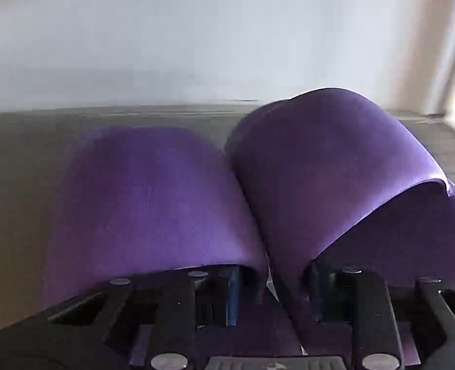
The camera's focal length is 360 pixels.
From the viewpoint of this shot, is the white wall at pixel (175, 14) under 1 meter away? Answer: yes
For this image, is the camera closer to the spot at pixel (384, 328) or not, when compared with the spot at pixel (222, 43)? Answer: yes
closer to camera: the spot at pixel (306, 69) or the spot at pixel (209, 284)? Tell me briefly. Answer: The spot at pixel (209, 284) is nearer.
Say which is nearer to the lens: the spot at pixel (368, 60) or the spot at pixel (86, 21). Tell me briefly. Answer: Closer: the spot at pixel (86, 21)
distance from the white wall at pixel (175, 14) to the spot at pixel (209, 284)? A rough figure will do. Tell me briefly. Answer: 0.42 meters or so.
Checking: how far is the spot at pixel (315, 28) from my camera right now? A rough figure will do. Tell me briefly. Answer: About 0.47 meters.
